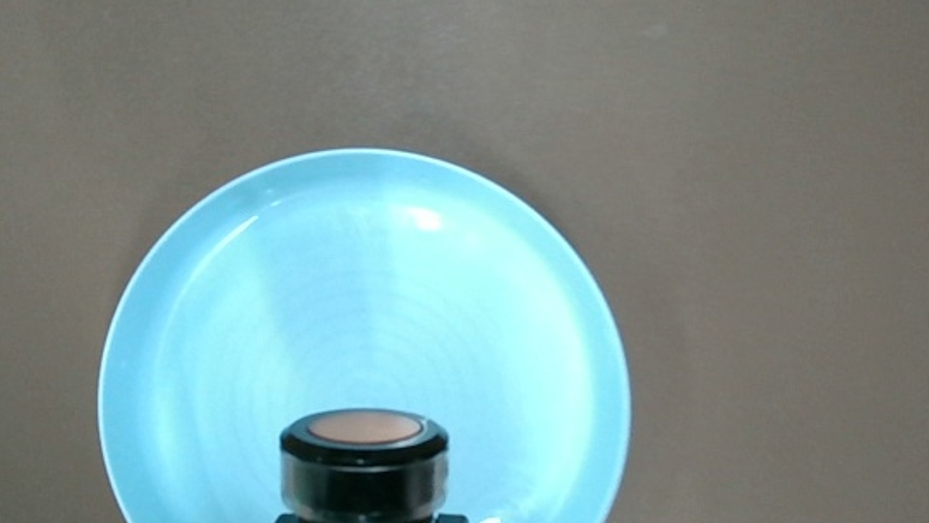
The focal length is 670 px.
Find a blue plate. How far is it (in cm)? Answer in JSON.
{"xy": [345, 278], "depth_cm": 24.1}
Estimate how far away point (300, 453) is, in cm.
13.0
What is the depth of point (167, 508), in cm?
24.6
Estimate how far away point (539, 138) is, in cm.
24.0
